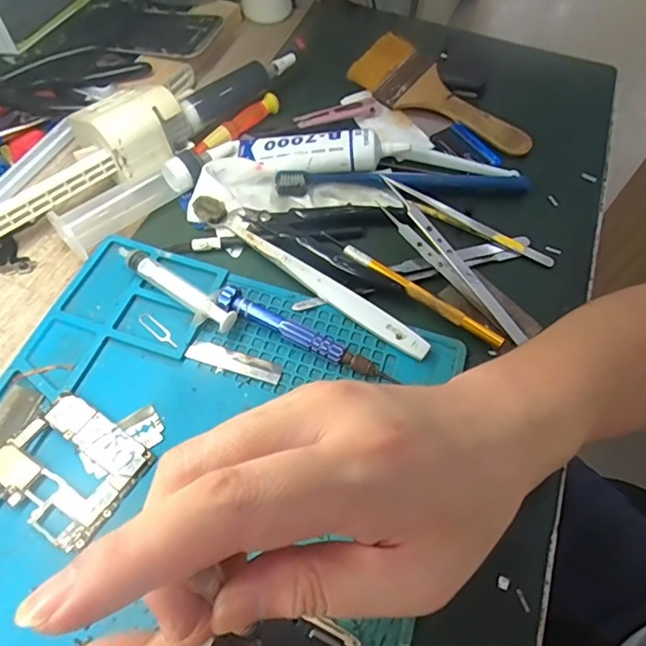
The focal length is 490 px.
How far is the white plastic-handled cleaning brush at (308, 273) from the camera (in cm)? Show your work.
Opposite edges: (195, 201), (427, 354)
True size across the line of sight ≈ 18.0 cm
Size in the image = sqrt((427 - 195)^2 + (354 - 201)^2) = 278 px
Distance from the camera = focal length * true size / size in the image = 490 * 18.0 / 278 = 31.7 cm
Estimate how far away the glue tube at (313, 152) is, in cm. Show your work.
Opposite edges: (236, 155), (385, 147)
True size across the line of sight ≈ 11.0 cm
Size in the image = sqrt((385 - 236)^2 + (155 - 147)^2) = 149 px
Distance from the camera = focal length * true size / size in the image = 490 * 11.0 / 149 = 36.2 cm
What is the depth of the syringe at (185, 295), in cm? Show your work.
Opposite edges: (119, 250), (233, 325)
True size across the line of sight ≈ 8.6 cm
Size in the image = sqrt((233 - 119)^2 + (325 - 250)^2) = 136 px
Distance from the camera = focal length * true size / size in the image = 490 * 8.6 / 136 = 31.0 cm
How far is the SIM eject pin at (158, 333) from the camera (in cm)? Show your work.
Opposite edges: (141, 315), (176, 347)
True size across the line of sight ≈ 2.9 cm
Size in the image = sqrt((176 - 141)^2 + (347 - 315)^2) = 47 px
Distance from the camera = focal length * true size / size in the image = 490 * 2.9 / 47 = 30.2 cm
